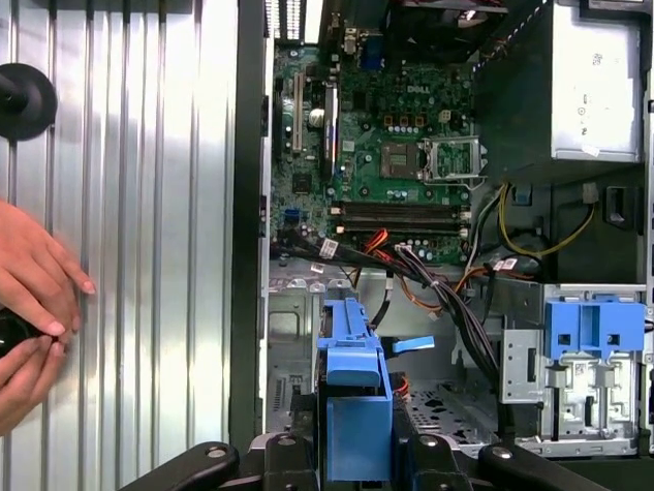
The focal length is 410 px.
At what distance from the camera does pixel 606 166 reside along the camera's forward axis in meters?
0.368

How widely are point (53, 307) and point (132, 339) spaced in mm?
87

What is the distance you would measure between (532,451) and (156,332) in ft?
1.291

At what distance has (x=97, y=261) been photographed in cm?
45.7

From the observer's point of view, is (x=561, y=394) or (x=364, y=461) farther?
(x=561, y=394)

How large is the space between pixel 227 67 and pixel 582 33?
0.357m

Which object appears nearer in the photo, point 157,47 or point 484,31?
point 484,31

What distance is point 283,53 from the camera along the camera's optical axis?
18.16 inches

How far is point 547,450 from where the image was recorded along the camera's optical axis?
33.4 cm

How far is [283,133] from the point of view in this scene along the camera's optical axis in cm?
45.5

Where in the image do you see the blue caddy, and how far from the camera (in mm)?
(353,412), 130 mm

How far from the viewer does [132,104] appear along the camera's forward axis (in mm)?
463

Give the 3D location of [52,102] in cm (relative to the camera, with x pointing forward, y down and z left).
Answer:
(45.1, -15.9, 30.5)

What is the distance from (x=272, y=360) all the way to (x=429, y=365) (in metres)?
0.187

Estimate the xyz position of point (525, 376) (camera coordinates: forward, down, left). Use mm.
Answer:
(333, 108, -163)

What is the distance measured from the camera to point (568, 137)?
347mm

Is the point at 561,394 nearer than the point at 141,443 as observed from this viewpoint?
Yes

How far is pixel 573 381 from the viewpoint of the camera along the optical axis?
33.6 cm
